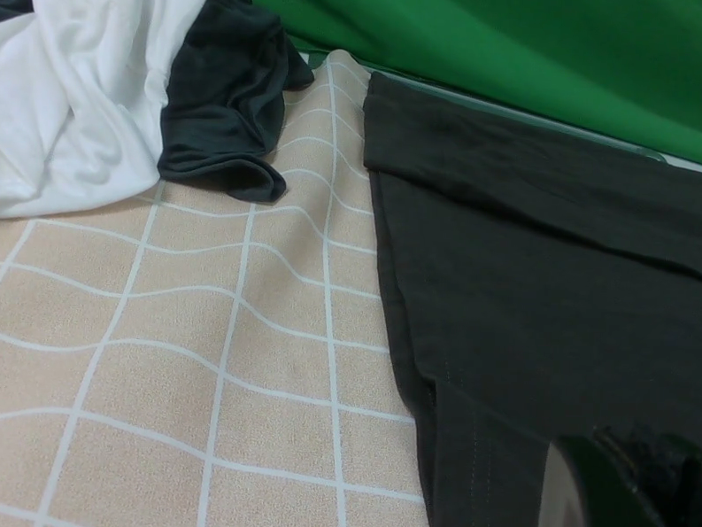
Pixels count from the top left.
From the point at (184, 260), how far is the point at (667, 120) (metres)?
Approx. 0.467 metres
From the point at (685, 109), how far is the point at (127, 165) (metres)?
Approx. 0.473 metres
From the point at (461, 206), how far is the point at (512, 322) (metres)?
Approx. 0.104 metres
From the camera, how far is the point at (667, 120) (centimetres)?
Approx. 66.7 centimetres
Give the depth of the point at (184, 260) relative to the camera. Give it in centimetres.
Approx. 35.6 centimetres
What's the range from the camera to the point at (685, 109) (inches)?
Approx. 26.1 inches
